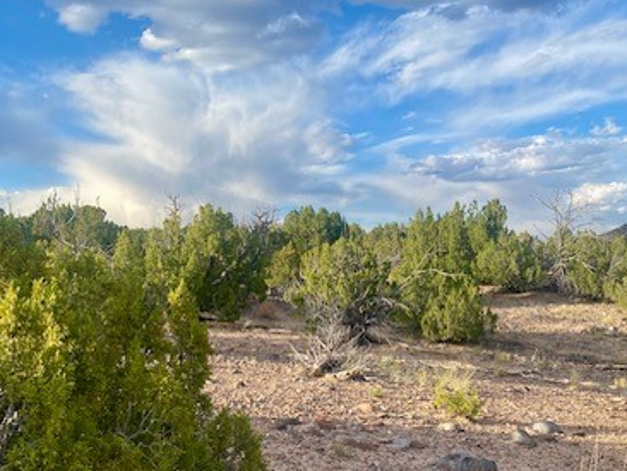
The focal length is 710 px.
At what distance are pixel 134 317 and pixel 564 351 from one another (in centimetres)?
1974

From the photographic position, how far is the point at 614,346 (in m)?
23.1

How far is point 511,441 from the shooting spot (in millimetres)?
9437

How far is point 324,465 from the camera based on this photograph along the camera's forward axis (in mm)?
7885

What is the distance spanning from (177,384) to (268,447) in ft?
13.8

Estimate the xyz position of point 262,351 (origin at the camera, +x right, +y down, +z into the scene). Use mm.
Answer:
(-1109, 2572, 15516)

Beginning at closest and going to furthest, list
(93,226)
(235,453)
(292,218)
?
(235,453) < (93,226) < (292,218)

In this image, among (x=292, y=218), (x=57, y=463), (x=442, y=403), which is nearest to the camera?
(x=57, y=463)

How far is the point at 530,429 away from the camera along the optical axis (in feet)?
33.0

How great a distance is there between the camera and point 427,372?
14.2 metres

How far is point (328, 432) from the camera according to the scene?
915 centimetres

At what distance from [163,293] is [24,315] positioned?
12878 mm

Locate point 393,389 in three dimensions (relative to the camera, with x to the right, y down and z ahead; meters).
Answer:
(1.35, 2.62, 11.91)

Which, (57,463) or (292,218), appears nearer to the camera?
(57,463)

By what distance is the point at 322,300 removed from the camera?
58.2 feet

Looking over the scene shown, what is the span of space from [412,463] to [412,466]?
126 millimetres

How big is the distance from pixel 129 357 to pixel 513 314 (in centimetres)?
2593

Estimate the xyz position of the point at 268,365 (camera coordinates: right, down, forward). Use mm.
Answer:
(-871, 2510, 13536)

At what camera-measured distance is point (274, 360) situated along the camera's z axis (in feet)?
47.2

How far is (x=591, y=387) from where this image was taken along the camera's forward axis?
14.5 m

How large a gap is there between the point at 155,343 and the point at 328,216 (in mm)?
45937

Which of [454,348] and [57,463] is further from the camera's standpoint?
[454,348]

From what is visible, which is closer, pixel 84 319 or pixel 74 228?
pixel 84 319
